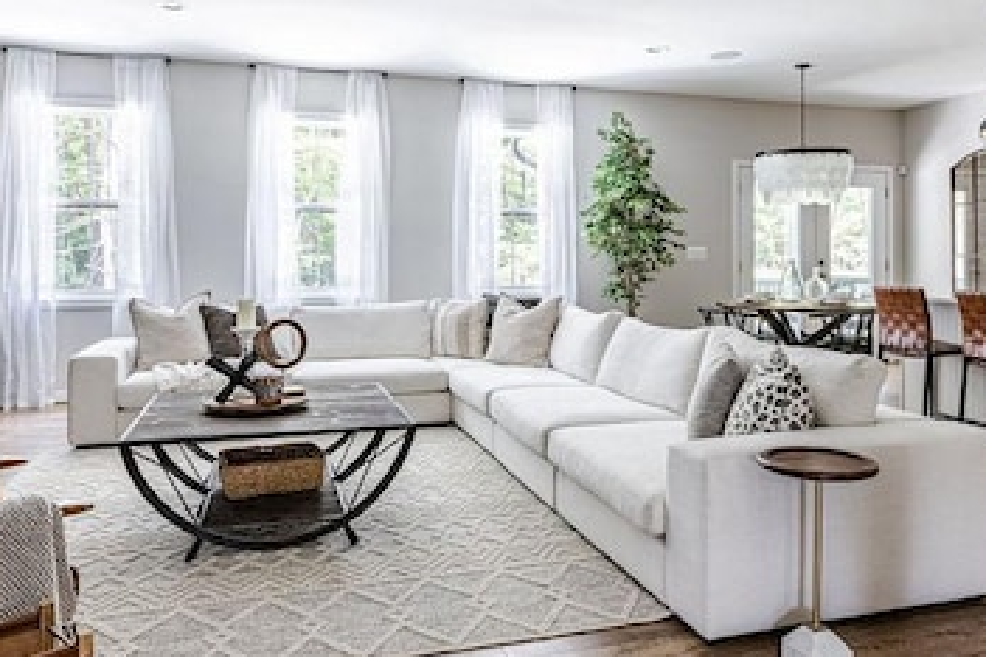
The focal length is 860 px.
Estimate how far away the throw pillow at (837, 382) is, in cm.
296.5
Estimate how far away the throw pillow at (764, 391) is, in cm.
287.3
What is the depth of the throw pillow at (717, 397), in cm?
299.8
